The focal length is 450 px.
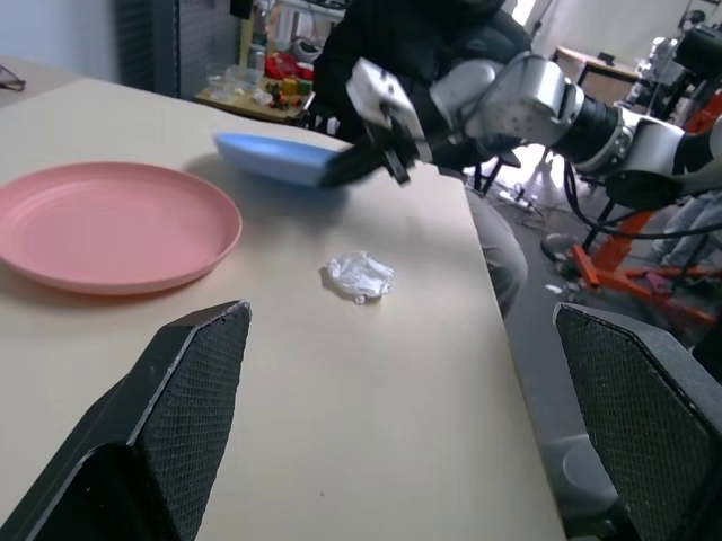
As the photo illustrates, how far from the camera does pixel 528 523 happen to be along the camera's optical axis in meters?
0.252

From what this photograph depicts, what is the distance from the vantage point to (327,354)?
323 mm

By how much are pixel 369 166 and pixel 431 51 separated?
2.675 ft

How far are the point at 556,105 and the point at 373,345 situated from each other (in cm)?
26.3

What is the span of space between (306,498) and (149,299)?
0.619 ft

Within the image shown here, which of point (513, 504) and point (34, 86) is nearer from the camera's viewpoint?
point (513, 504)

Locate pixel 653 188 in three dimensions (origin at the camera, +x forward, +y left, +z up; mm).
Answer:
(408, -279, 82)

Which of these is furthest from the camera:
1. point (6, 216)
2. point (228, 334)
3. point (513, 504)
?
point (6, 216)

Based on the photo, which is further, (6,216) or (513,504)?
(6,216)

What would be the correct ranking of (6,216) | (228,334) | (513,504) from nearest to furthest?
(228,334) < (513,504) < (6,216)

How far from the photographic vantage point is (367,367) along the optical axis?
1.054ft

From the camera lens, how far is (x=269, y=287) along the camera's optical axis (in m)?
0.368

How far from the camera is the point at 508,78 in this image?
0.389 m

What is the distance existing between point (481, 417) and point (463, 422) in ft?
0.052

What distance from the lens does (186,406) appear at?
0.228 feet

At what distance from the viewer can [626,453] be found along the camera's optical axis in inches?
2.97

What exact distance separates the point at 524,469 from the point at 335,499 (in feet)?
0.413

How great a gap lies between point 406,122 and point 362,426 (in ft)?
0.840

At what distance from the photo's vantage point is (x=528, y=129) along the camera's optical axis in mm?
397

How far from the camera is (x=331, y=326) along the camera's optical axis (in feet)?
1.141

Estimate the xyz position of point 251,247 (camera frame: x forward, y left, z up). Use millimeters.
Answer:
(405, 99, 26)

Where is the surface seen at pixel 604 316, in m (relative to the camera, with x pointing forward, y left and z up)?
(0.086, -0.049, -0.008)

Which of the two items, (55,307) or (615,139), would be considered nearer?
(55,307)
